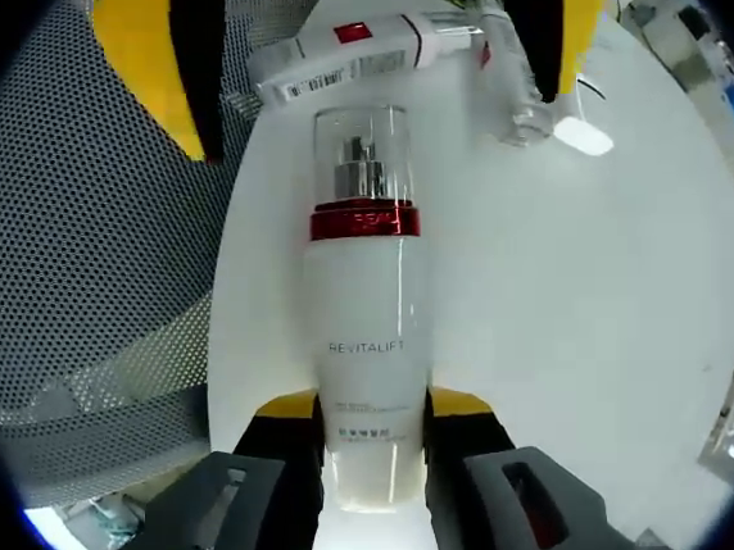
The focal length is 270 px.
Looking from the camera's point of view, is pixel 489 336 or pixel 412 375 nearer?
pixel 412 375

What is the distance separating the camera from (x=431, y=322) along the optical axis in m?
0.121

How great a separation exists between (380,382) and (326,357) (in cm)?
2.0

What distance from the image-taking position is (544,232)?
4.68 inches

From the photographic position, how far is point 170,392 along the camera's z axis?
12.1 centimetres

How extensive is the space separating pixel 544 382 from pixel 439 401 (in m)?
0.083

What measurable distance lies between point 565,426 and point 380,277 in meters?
0.167

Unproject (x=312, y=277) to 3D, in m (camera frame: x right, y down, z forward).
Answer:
(-0.018, 0.001, 0.090)

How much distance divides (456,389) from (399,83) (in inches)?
6.36

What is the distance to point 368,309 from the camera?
0.085 m

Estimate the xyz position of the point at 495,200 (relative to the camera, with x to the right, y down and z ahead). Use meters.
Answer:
(0.063, -0.037, 0.119)

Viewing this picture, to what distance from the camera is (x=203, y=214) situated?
0.398 feet

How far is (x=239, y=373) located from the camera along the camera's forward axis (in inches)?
4.85

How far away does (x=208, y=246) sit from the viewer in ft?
0.402

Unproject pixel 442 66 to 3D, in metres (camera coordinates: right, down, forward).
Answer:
(0.042, -0.119, 0.116)

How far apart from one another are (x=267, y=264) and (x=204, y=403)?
0.322 ft

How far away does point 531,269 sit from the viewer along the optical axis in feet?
0.393

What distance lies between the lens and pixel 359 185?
0.297ft

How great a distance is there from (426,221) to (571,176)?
0.322 ft

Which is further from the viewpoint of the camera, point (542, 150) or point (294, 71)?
point (542, 150)

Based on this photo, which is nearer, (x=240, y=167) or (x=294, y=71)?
(x=294, y=71)
